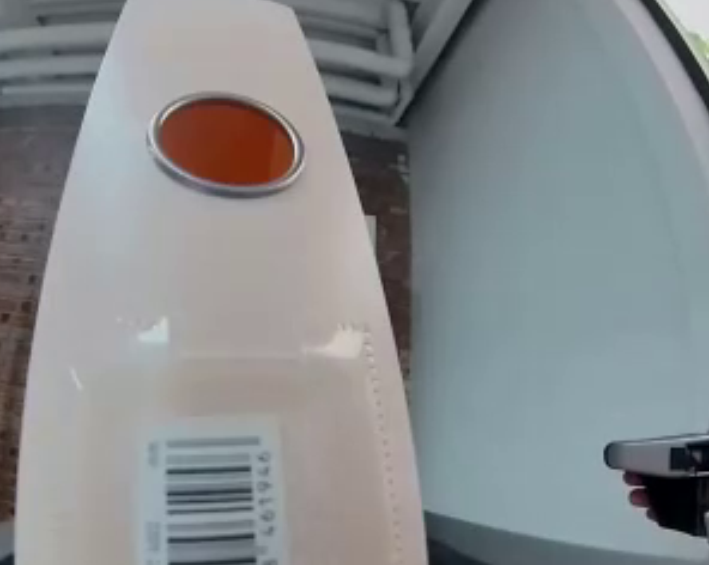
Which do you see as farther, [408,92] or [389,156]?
[389,156]

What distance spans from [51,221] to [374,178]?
1442 mm

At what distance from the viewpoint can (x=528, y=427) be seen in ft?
3.029

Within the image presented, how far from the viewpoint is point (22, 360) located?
3.120 ft

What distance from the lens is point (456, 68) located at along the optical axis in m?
1.504

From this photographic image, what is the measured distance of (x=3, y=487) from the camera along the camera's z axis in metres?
0.780

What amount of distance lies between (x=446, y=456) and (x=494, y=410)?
0.252 meters

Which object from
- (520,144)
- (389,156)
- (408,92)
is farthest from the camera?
(389,156)

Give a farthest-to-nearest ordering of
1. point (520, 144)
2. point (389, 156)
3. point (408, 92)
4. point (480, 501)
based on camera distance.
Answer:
point (389, 156), point (408, 92), point (520, 144), point (480, 501)

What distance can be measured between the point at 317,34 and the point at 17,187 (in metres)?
1.568

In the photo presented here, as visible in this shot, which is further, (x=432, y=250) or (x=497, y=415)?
(x=432, y=250)

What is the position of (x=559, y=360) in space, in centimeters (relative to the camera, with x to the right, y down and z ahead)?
(51.5, 17.7, 89.4)

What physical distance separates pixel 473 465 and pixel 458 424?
144 millimetres

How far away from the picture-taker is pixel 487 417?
1.059 m

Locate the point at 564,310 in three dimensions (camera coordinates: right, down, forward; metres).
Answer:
(0.528, 0.057, 0.915)

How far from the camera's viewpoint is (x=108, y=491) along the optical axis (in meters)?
0.054

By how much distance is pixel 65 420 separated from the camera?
57 mm

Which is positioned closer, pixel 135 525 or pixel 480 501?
pixel 135 525

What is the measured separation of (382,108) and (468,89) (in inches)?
14.68

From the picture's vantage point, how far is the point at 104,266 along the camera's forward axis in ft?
0.257

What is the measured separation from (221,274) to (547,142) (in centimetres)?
118.5

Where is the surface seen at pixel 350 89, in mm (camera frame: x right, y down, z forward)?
(19, -781, 1443)

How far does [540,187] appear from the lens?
1050 mm
